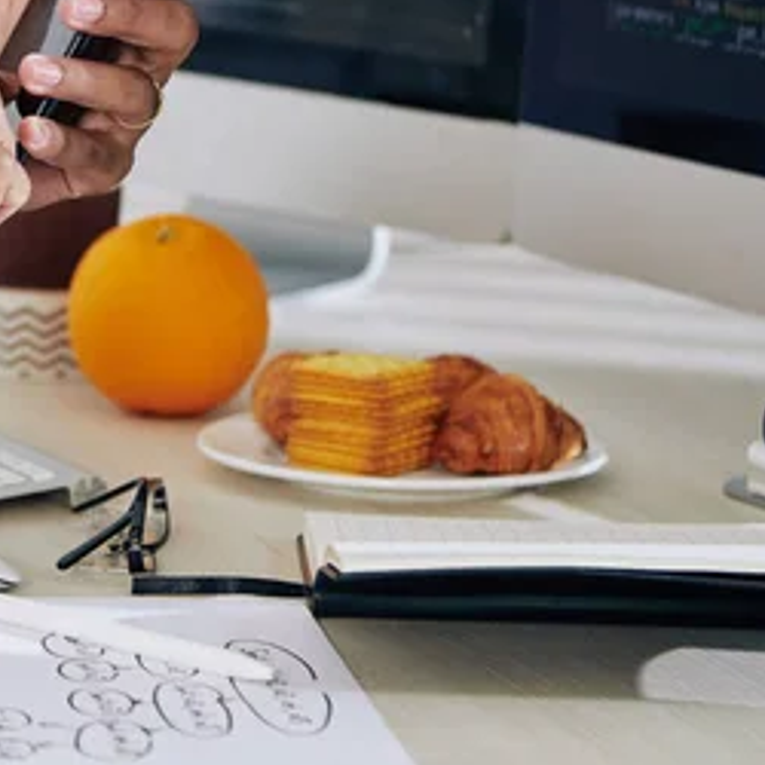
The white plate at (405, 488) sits 1.6 meters from the camera.
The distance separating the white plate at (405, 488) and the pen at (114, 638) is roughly 0.2 meters.
